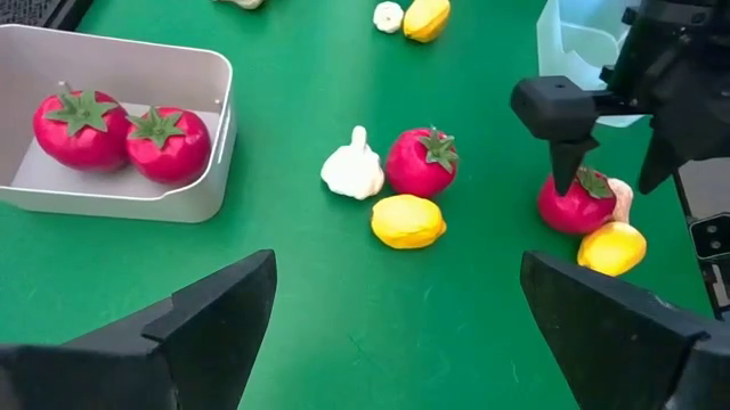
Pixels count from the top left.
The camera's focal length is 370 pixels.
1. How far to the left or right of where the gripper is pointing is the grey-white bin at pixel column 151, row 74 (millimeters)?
Estimate: 214 mm to the left.
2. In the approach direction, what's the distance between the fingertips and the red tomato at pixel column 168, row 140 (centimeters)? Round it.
That'd be 20 cm.
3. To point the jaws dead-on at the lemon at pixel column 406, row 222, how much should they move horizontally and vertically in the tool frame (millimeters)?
To line the gripper up with the lemon at pixel column 406, row 222 in its own frame, it should move 23 mm to the right and 68 mm down.
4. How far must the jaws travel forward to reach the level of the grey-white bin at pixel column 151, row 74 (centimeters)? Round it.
The grey-white bin at pixel column 151, row 74 is 27 cm ahead.
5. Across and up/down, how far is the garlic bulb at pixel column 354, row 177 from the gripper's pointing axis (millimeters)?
Go 24 mm to the left and 35 mm down.
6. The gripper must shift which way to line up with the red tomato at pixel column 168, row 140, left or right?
Should be left.
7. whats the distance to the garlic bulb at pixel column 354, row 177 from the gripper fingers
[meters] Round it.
Looks like 0.24 m.
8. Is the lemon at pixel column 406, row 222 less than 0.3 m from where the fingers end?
Yes
